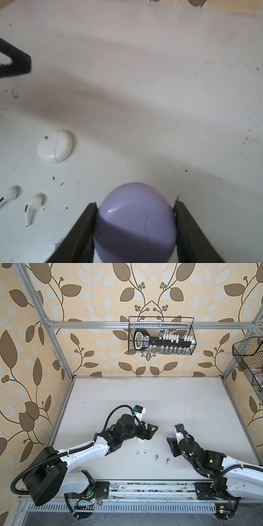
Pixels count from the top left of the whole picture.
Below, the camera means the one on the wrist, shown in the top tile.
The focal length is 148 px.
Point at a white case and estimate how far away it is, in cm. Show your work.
Pixel: (55, 146)
Opposite edges: (53, 130), (56, 162)
Apparent size = √((56 − 53)² + (162 − 130)²) = 32 px
Real size ≈ 4.7 cm
Distance = focal length × real size / apparent size = 148 × 4.7 / 32 = 21.7 cm
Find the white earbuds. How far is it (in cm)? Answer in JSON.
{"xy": [6, 197], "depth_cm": 19.4}
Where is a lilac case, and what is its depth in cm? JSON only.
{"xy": [135, 223], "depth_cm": 8.1}
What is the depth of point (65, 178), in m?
0.212
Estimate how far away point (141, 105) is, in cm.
26.8
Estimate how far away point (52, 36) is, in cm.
40.0
